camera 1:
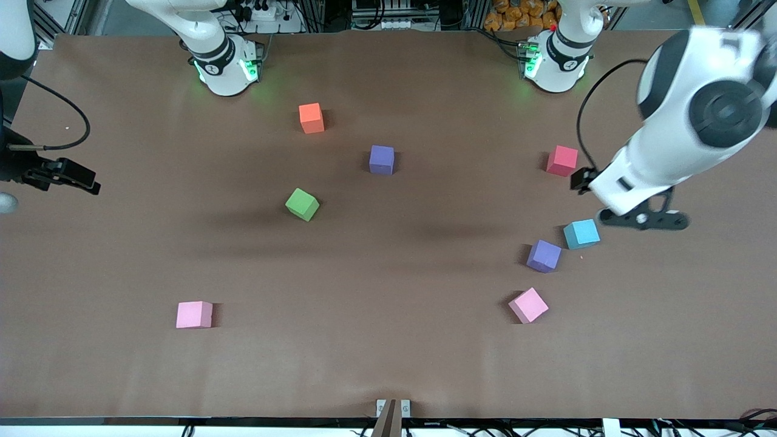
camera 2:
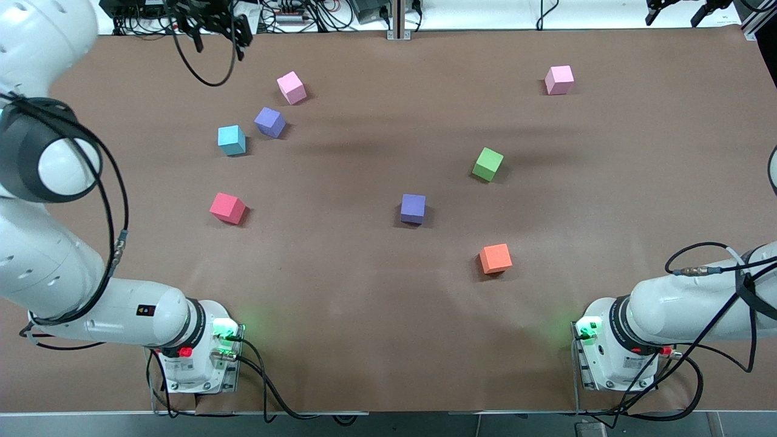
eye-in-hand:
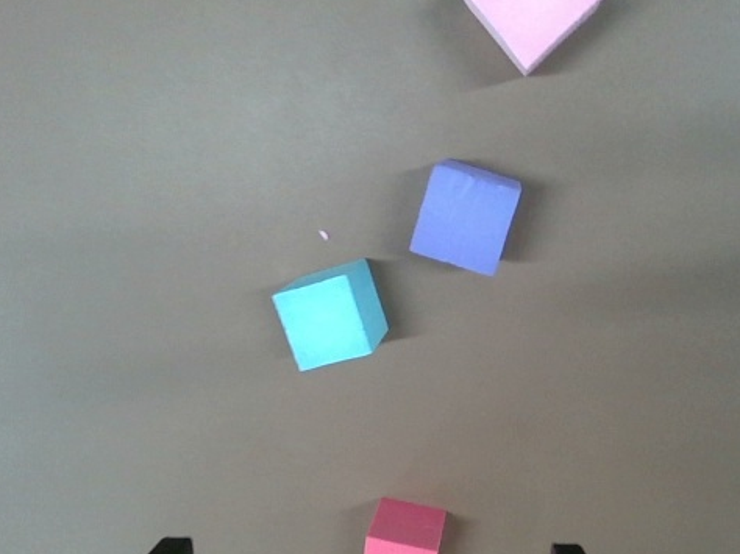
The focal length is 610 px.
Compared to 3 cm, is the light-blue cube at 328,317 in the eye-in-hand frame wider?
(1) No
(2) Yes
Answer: 2
